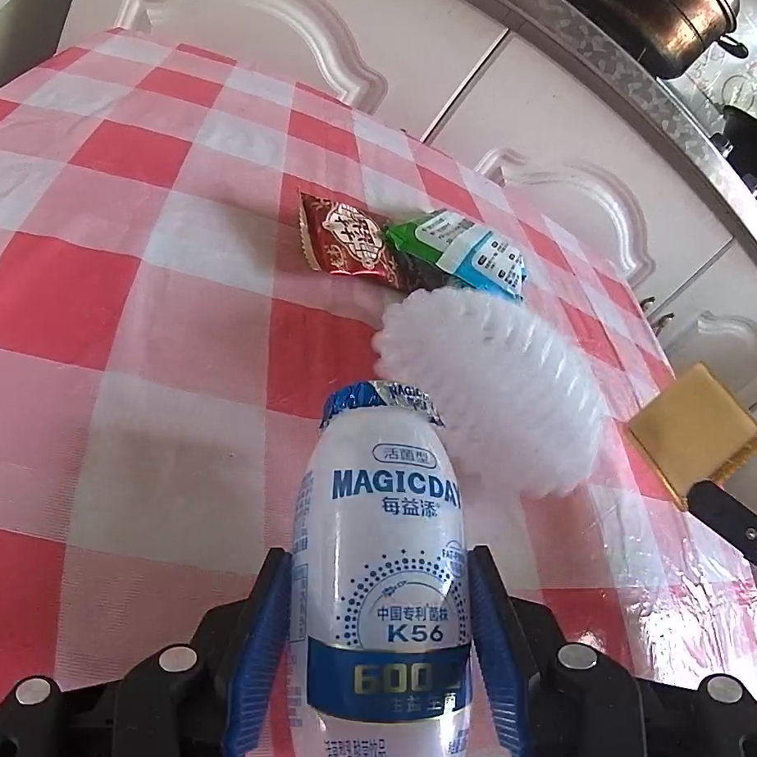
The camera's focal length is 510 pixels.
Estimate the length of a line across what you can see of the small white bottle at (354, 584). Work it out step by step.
Physical span ≈ 3.7 cm
Opposite edges: (292, 584), (465, 584)
Apparent span = 465 - 292 = 173 px
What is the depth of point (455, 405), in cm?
18.0
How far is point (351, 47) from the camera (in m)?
0.364
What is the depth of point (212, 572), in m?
0.127
